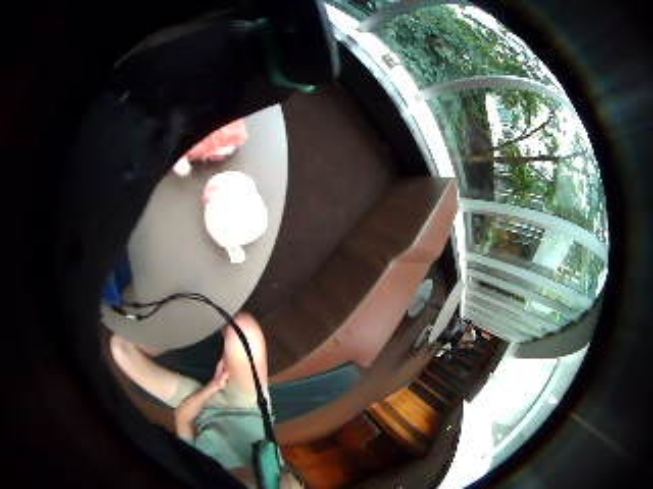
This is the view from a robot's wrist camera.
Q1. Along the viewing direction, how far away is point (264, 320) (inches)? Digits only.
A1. 33.4

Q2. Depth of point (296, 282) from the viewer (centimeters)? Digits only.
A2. 90.8

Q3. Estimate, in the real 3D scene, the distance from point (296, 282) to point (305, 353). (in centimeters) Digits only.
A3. 42.8

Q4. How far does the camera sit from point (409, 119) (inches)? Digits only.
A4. 27.4

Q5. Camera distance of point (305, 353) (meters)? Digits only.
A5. 0.560

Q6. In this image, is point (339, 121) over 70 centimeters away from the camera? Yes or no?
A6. yes

